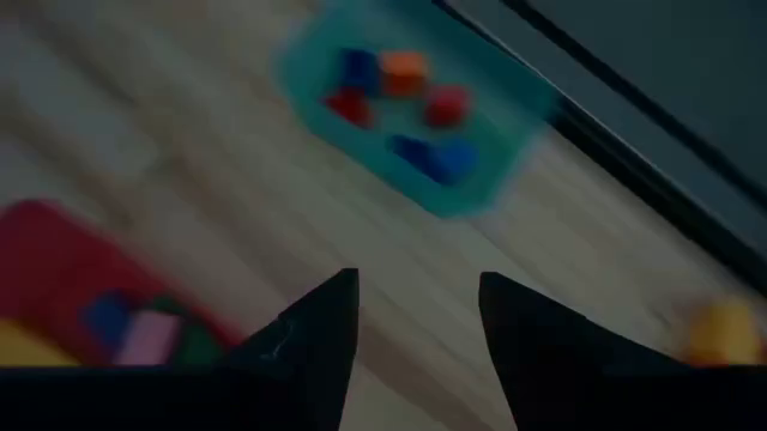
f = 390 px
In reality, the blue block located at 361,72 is 33 mm wide.
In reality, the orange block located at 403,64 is 38 mm wide.
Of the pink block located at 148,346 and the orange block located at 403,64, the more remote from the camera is the orange block.
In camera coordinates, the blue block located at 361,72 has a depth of 325 mm.
